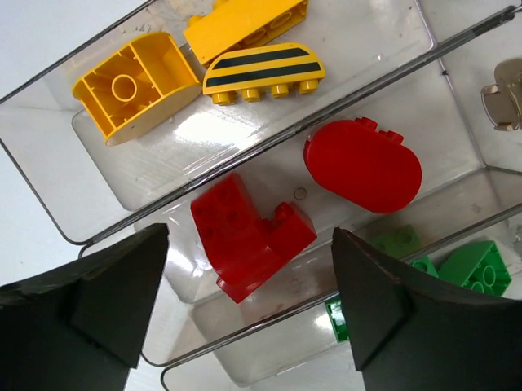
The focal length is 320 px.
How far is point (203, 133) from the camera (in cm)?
20.5
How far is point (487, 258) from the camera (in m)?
0.20
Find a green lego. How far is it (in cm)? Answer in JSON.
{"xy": [475, 266], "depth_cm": 18.6}
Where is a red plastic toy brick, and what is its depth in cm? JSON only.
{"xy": [364, 164], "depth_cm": 16.7}
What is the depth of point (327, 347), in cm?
23.2
